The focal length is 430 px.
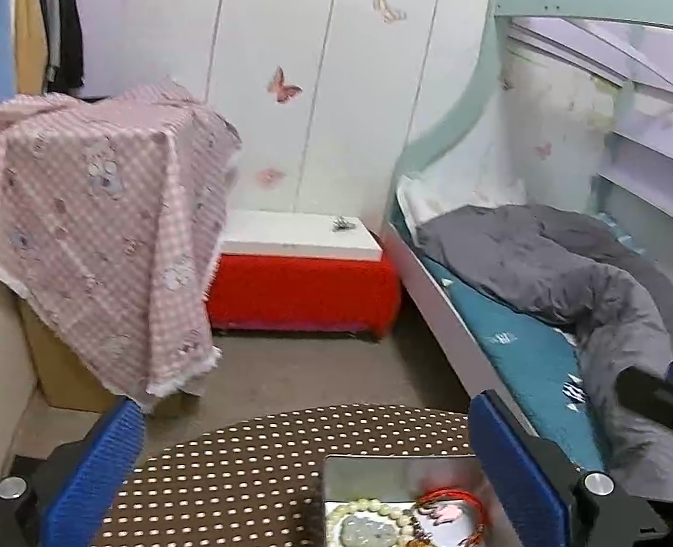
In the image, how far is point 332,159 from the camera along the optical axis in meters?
1.619

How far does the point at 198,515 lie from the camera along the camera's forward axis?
26.7 centimetres

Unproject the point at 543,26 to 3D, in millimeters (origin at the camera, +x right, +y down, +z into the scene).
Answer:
(888, -1030, 1432)

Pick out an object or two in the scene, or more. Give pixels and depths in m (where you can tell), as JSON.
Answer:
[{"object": "pale green bead bracelet", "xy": [369, 535]}, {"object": "metal tin", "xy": [376, 469], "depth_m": 0.278}, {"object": "grey duvet", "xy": [581, 282], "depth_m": 1.072}, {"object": "brown polka-dot table", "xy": [199, 545], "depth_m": 0.245}, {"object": "red cord bracelet", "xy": [456, 511]}]

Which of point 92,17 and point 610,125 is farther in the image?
point 610,125

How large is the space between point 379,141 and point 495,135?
0.525 meters

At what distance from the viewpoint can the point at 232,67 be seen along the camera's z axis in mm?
1366

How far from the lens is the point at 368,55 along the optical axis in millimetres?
1443

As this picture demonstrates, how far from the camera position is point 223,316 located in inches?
56.48

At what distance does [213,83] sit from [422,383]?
131.3 cm

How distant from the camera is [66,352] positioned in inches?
37.37

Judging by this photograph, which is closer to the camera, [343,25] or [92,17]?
[92,17]

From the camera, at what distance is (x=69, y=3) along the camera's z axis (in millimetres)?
927

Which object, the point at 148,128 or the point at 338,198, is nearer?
the point at 148,128

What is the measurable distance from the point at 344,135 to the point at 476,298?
0.792 meters

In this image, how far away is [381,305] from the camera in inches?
61.64

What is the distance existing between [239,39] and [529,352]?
53.28 inches

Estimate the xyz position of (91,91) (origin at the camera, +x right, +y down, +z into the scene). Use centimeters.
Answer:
(-81.4, -62.2, 118.5)
